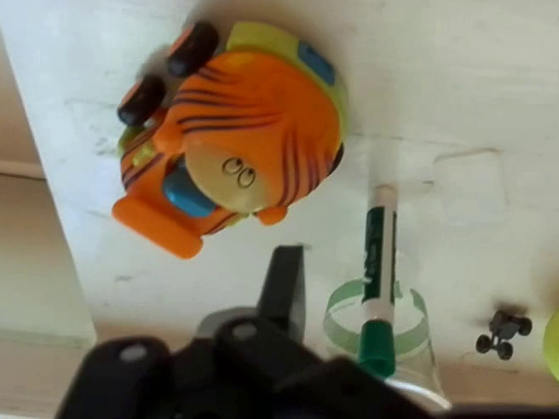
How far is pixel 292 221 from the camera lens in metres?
0.390

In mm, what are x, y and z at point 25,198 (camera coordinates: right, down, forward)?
(-255, -12, 676)

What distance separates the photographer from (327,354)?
0.485m

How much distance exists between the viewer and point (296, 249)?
0.490 ft

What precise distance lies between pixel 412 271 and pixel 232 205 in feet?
0.555

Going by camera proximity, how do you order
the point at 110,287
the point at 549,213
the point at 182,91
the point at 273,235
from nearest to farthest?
the point at 182,91
the point at 549,213
the point at 273,235
the point at 110,287

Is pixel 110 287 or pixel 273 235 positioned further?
pixel 110 287

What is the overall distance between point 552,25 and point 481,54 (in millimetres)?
34

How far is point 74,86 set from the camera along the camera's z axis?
0.339 metres

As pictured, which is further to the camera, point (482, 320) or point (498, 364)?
point (498, 364)

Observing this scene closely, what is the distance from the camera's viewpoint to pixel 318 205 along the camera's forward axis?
37.6cm

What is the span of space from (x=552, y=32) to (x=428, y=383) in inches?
7.36

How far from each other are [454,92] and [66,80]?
199 mm

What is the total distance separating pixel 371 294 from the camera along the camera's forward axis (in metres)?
0.305

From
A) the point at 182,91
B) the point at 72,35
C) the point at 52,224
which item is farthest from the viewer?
the point at 52,224

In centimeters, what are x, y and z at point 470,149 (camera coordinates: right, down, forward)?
(10.3, -3.2, 32.8)

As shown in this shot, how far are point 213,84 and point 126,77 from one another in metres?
0.081

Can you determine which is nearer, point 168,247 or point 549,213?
point 168,247

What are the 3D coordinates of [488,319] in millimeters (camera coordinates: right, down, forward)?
(149, 79, 434)

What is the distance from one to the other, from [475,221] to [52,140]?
0.817ft

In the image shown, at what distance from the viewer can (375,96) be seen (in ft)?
1.027

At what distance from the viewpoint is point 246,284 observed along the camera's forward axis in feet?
1.445

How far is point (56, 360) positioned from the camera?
0.526 m
